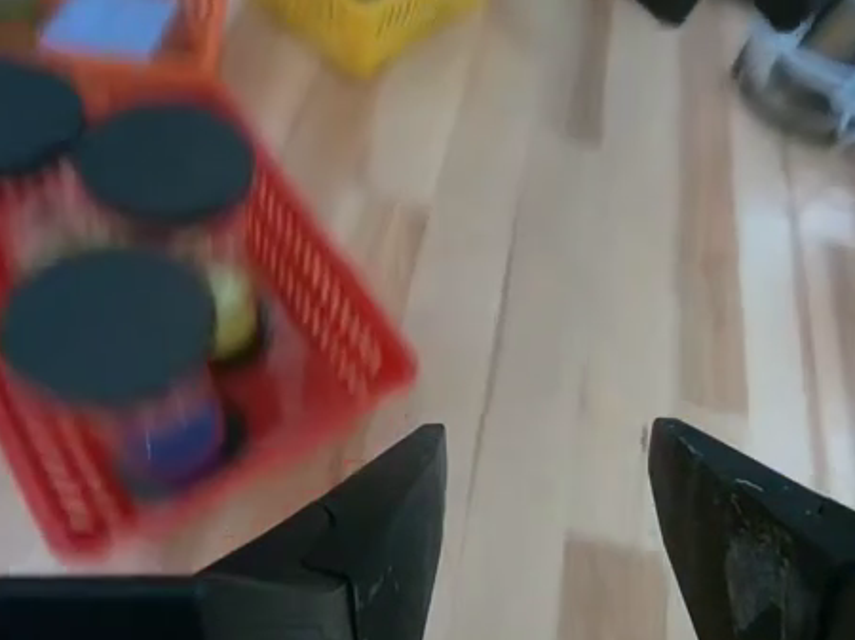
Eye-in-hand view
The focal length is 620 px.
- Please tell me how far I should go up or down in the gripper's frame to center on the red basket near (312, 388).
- It's 51 mm down.
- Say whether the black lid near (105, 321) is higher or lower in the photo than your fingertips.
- The black lid near (105, 321) is higher in the photo.
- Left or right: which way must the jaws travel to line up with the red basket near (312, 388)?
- That's left.
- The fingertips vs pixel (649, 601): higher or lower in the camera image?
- The fingertips are higher in the camera image.
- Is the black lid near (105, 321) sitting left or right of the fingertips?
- Left for the black lid near (105, 321).
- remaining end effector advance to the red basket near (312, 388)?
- 134 mm or so.
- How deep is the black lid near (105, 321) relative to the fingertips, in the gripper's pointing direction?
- 40 mm more.
